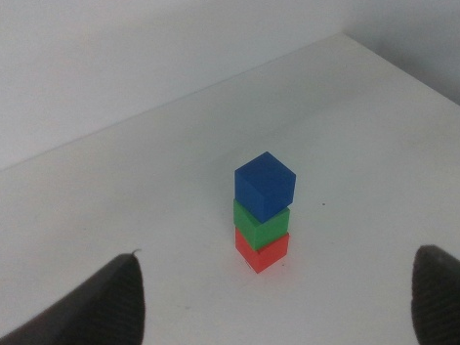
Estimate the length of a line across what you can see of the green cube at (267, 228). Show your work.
Real span ≈ 6.6 cm
Opposite edges: (235, 223), (287, 231)
Apparent span = √((287 − 235)² + (231 − 223)²) = 53 px
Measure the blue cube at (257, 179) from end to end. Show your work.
Real span ≈ 6.9 cm
Opposite edges: (243, 165), (285, 207)
Apparent span = √((285 − 243)² + (207 − 165)²) = 59 px
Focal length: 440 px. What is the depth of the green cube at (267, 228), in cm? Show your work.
Depth = focal length × real span ÷ apparent span = 440 × 6.6 ÷ 53 = 54.8 cm
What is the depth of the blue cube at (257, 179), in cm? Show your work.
Depth = focal length × real span ÷ apparent span = 440 × 6.9 ÷ 59 = 51.5 cm
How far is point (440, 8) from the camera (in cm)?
92.3
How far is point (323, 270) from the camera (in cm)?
58.8
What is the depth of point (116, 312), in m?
0.100
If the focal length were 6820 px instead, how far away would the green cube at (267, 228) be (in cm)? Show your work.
Depth = focal length × real span ÷ apparent span = 6820 × 6.6 ÷ 53 = 849.3 cm
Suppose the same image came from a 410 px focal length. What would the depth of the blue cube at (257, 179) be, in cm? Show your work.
Depth = focal length × real span ÷ apparent span = 410 × 6.9 ÷ 59 = 47.9 cm
